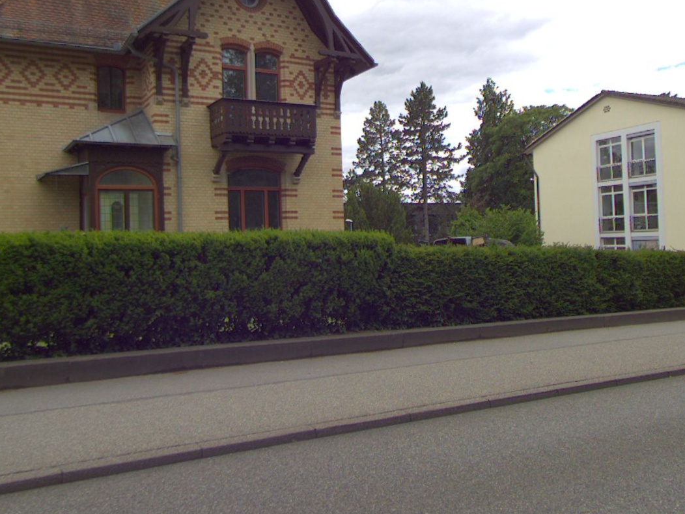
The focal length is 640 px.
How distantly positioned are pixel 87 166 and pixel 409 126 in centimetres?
5486

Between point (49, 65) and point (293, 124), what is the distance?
21.7 feet

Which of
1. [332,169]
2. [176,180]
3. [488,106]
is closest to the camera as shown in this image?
[176,180]

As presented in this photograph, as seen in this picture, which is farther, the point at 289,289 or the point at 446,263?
the point at 446,263

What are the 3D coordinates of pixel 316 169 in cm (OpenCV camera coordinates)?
(-80, -258, 1939)

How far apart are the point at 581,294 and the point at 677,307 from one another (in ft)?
7.83

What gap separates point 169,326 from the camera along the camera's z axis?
8.40 meters

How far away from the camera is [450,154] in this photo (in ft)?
226

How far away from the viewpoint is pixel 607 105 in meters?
38.1

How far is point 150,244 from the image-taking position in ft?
26.9

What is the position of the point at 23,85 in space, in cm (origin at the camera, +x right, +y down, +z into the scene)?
(-829, -429, 1633)

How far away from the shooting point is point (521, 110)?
233ft

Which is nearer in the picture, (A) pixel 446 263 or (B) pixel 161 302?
(B) pixel 161 302

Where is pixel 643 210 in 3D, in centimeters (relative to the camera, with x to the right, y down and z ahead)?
(1704, -253, 3655)

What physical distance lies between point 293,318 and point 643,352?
15.8 feet

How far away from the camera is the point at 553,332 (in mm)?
10268

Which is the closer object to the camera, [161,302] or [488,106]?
[161,302]

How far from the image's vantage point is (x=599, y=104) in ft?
127

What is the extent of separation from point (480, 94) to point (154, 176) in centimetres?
6665

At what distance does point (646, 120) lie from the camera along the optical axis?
117ft

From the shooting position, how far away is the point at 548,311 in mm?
11348

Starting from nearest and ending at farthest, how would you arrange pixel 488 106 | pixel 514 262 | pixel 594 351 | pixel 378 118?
pixel 594 351 < pixel 514 262 < pixel 378 118 < pixel 488 106

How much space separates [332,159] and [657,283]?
9.79 meters
